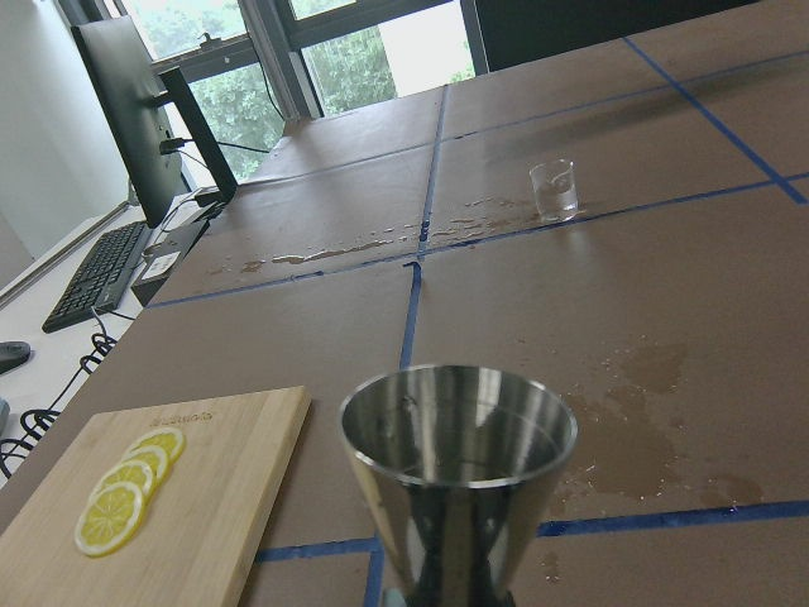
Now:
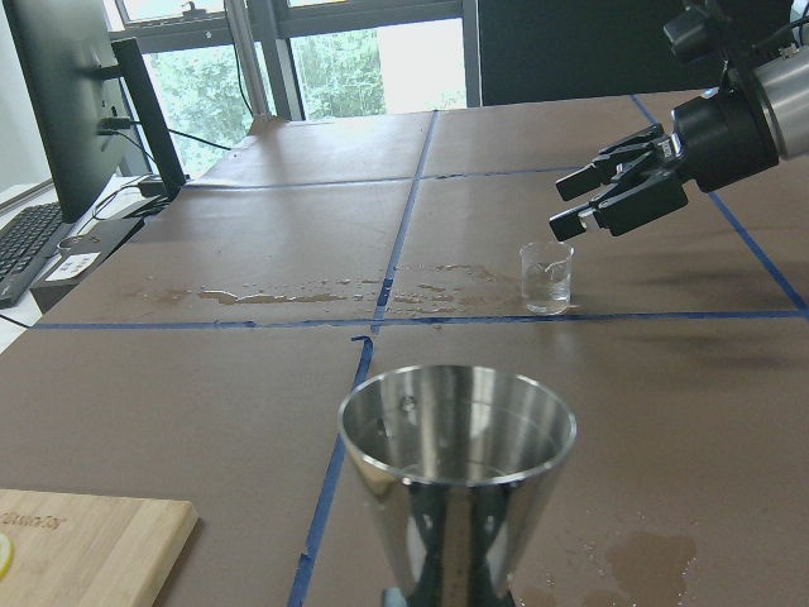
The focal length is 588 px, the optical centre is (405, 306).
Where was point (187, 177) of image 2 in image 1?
[238, 180]
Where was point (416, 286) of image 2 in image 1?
[450, 222]
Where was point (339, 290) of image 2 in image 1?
[386, 237]
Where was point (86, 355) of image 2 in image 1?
[195, 318]
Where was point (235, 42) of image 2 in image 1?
[260, 57]
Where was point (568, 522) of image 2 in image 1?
[589, 352]
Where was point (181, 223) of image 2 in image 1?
[243, 214]
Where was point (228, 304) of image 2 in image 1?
[298, 263]
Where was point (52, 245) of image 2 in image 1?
[135, 257]
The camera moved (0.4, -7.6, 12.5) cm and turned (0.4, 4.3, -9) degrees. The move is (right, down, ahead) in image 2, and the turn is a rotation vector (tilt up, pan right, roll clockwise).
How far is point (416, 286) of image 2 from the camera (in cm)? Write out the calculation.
Same point in image 1: (450, 222)
Lens distortion: small
With the camera's turn undone = (450, 222) rotated by (-0.4, -4.3, 9) degrees = (418, 231)
Parallax in y = 231 - 286 = -55 px
Pixels from centre = 231 - 306 = -75 px
Depth = (focal length · move down - pixels from centre · move ahead) / parallax = (588 · (-7.6) - (-75) · 12.5) / (-55) = (-4468.8 - (-937.5)) / (-55) = -3531.3 / (-55) = 64.2 cm
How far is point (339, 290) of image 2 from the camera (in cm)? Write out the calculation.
Same point in image 1: (386, 237)
Lens distortion: small
With the camera's turn undone = (386, 237) rotated by (-0.4, -4.3, 9) degrees = (353, 235)
Parallax in y = 235 - 290 = -55 px
Pixels from centre = 235 - 306 = -71 px
Depth = (focal length · move down - pixels from centre · move ahead) / parallax = (588 · (-7.6) - (-71) · 12.5) / (-55) = (-4468.8 - (-887.5)) / (-55) = -3581.3 / (-55) = 65.1 cm
